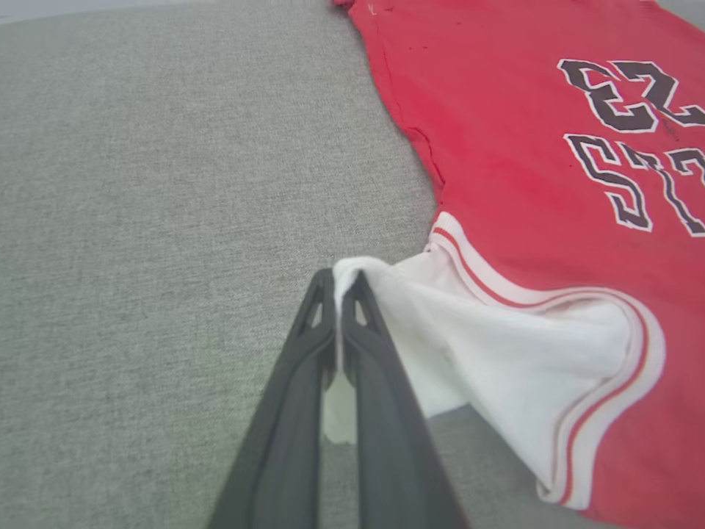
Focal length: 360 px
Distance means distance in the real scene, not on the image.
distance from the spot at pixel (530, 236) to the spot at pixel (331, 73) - 0.17 m
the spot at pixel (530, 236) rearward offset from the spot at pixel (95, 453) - 0.04 m
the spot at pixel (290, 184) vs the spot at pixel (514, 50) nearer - the spot at pixel (290, 184)
